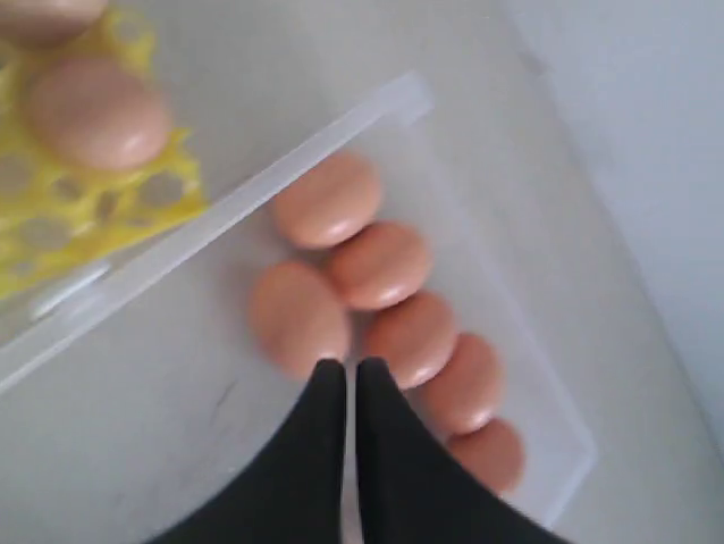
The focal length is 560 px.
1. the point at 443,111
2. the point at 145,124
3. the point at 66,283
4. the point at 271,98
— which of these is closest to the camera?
the point at 145,124

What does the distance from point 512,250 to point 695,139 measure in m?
0.140

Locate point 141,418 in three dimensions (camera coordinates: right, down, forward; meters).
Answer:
(-0.092, 0.061, 0.237)

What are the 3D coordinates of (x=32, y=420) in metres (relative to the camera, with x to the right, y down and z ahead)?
(-0.125, 0.056, 0.217)

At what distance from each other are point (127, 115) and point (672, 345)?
47.0 cm

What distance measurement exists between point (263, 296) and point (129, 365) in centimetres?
6.1

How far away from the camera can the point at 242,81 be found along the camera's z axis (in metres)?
0.268

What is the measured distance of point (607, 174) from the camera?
433mm

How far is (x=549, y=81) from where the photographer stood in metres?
0.405

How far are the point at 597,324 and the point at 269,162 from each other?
283 millimetres

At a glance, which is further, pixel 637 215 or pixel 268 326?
pixel 637 215

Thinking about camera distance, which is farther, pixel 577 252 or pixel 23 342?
pixel 577 252

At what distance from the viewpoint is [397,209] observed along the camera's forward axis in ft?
1.043

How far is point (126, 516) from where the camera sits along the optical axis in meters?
0.234

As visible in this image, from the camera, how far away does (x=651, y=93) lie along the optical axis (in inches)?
14.52

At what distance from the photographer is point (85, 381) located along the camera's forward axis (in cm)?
22.6

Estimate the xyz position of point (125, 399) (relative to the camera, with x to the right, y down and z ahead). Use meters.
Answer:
(-0.097, 0.052, 0.233)

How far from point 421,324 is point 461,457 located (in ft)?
0.270

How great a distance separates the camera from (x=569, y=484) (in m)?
0.397

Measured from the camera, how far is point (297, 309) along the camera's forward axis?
23.1 centimetres

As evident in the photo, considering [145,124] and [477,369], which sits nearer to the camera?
[145,124]

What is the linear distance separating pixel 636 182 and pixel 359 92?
239 millimetres

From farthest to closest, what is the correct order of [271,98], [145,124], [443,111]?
[443,111]
[271,98]
[145,124]
